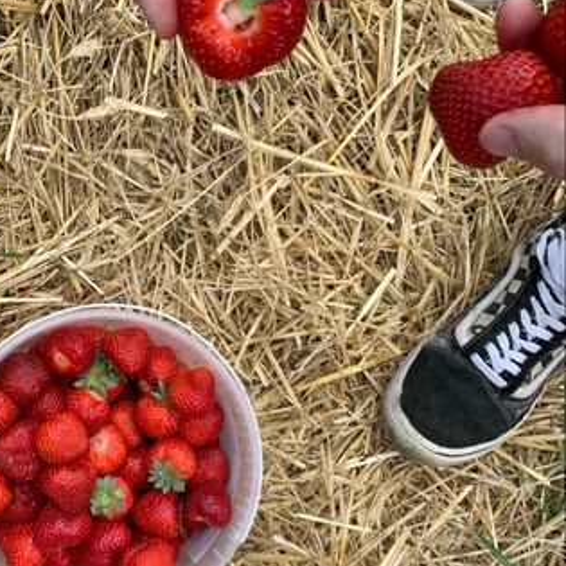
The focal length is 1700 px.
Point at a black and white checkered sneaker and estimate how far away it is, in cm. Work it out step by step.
Location: (486, 360)
Endpoints: (414, 457), (565, 214)
Apparent span = √((565 - 414)² + (457 - 214)²) = 286 px
Real span ≈ 20.3 cm
Distance = focal length · real span / apparent span = 1700 · 20.3 / 286 = 120.7 cm
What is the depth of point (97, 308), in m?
1.185
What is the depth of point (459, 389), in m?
1.210
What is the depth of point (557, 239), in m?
1.171
